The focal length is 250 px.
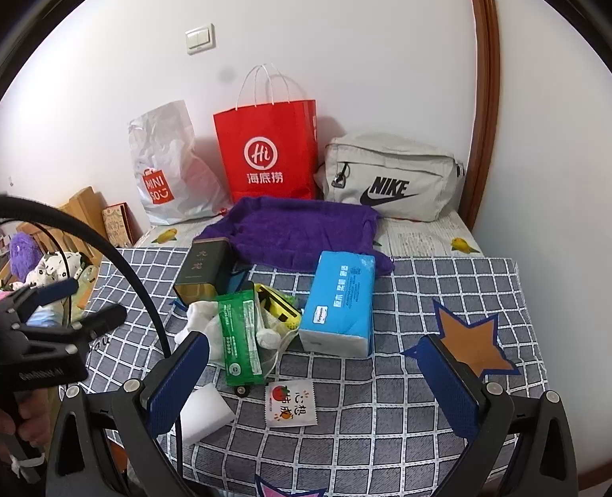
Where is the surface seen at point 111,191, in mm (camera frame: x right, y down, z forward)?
(-822, -257, 774)

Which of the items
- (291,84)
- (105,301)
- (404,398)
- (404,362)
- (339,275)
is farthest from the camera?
(291,84)

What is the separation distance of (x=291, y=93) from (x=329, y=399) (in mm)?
688

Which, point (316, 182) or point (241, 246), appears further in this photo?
point (316, 182)

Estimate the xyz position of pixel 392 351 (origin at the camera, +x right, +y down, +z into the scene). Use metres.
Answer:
(0.120, 0.141, 0.301)

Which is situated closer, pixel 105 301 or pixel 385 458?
pixel 385 458

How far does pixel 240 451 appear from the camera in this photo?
0.205 metres

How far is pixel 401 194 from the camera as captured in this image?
538 mm

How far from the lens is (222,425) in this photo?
22.3 centimetres

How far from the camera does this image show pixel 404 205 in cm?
54.9

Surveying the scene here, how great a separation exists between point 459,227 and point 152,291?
739 mm

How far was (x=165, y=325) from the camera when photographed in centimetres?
34.8

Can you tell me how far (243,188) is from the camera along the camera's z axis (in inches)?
24.68

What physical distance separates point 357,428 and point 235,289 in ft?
1.002

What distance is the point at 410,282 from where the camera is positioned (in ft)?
1.305

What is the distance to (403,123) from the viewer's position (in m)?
0.589

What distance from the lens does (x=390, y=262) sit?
43.3cm

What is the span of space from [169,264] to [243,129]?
0.352m

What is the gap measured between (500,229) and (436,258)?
0.337 m

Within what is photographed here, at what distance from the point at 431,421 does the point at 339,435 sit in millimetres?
117

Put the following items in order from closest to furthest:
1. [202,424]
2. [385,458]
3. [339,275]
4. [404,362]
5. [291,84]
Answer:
[385,458], [202,424], [404,362], [339,275], [291,84]

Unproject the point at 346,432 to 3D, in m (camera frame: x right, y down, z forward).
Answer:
(0.044, 0.203, 0.214)
